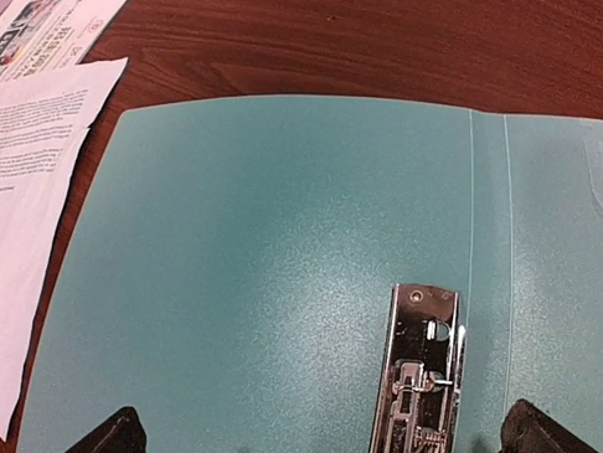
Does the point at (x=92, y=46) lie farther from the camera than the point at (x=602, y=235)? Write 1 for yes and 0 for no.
1
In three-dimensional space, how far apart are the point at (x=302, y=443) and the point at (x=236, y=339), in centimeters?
5.7
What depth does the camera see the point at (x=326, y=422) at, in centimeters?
16.9
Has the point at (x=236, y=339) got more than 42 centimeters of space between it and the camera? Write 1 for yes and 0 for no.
0
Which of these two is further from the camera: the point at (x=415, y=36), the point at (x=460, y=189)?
point at (x=415, y=36)
